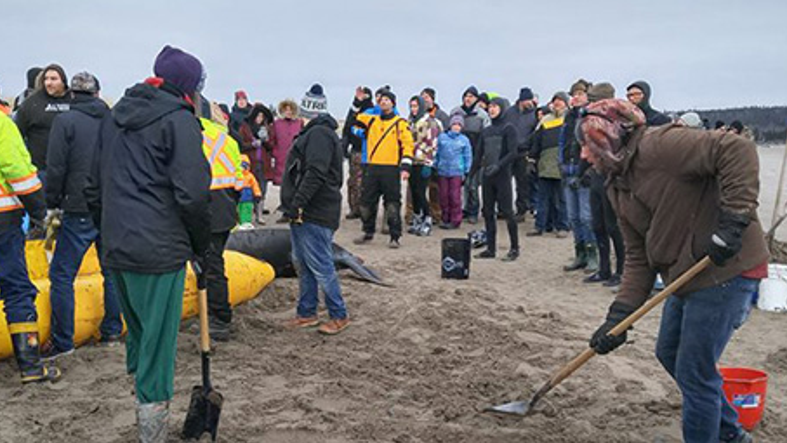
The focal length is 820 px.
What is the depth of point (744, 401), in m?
4.465
